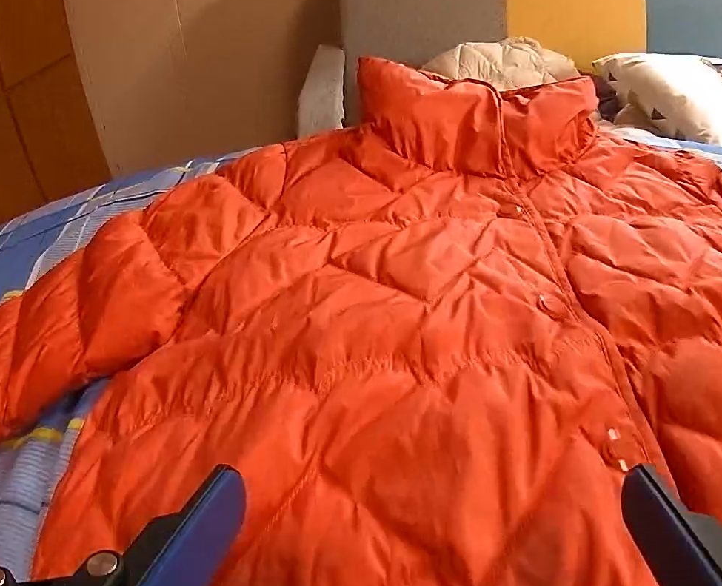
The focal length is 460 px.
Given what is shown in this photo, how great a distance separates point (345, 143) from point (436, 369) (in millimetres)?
247

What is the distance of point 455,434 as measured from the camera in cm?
16.4

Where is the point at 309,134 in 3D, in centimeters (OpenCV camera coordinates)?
(-8.1, -23.4, 64.0)

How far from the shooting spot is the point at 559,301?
0.761ft

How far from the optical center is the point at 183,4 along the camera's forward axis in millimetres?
1141

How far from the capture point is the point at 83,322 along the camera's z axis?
241mm

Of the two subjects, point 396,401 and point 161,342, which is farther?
point 161,342

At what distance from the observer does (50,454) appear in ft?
0.681

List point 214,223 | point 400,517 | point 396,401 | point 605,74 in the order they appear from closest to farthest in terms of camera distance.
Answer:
point 400,517 → point 396,401 → point 214,223 → point 605,74

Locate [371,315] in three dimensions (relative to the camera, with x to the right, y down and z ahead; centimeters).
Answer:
(0.5, 1.1, 22.0)

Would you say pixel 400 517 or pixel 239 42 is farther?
pixel 239 42

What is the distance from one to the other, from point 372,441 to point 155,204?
0.282m

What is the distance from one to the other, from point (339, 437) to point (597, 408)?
4.33 inches

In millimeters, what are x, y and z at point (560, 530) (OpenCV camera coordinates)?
(66, 81, 128)

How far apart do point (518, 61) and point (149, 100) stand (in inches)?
46.63

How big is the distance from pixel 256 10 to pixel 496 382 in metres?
1.400

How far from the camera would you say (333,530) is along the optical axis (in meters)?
0.143

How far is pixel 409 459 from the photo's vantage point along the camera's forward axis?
0.159 m

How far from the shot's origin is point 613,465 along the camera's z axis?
0.482 feet

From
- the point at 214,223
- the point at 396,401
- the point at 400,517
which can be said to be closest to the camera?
the point at 400,517

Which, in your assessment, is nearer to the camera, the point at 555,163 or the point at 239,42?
the point at 555,163

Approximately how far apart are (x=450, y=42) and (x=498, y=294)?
0.937m

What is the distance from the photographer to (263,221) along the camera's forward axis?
308 mm
